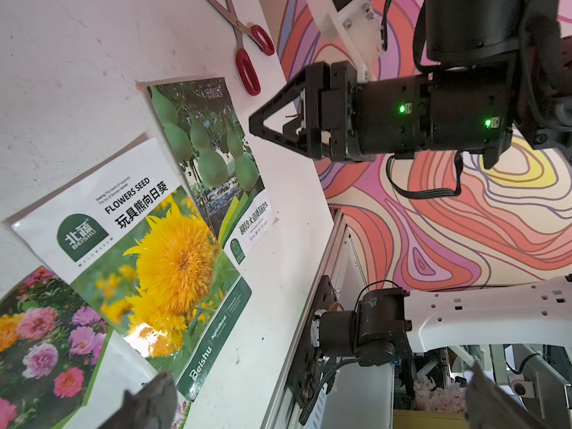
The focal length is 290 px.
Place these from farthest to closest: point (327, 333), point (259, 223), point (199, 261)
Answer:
point (327, 333), point (259, 223), point (199, 261)

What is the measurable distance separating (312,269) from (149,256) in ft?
0.98

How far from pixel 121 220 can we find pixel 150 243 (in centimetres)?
2.7

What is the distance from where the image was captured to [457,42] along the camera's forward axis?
183 mm

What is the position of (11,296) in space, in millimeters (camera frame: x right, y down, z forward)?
(-139, 40, 165)

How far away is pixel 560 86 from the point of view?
0.17 m

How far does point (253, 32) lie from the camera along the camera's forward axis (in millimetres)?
432

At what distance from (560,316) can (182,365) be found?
38.1 cm

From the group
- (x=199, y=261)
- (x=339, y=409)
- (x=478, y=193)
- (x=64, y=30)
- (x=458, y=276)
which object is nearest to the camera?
(x=64, y=30)

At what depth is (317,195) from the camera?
564 mm

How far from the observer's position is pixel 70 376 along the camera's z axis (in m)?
0.18

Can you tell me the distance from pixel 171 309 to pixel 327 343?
0.25 meters

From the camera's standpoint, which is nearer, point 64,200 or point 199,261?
point 64,200

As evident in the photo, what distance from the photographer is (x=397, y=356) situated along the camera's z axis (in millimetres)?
367

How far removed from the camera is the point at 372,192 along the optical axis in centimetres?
64.2

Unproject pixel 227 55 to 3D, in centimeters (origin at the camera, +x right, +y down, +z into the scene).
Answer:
(-7.0, -18.3, 37.6)

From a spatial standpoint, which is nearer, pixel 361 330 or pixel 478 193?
pixel 361 330

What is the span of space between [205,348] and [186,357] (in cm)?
2.2

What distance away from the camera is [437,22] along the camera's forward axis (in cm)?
18.7

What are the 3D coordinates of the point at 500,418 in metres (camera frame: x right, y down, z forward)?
(0.056, 0.050, 0.069)

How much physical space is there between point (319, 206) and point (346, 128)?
34.1cm

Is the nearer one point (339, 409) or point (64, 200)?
point (64, 200)

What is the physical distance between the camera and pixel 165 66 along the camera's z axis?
0.28 meters
